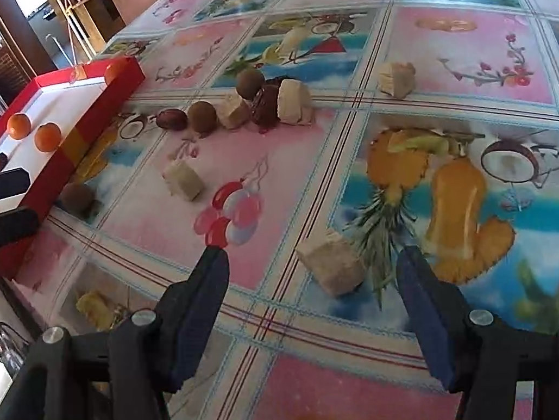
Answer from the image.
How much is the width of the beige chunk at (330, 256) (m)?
0.019
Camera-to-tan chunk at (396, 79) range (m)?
0.200
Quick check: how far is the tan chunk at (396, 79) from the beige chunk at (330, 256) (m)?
0.123
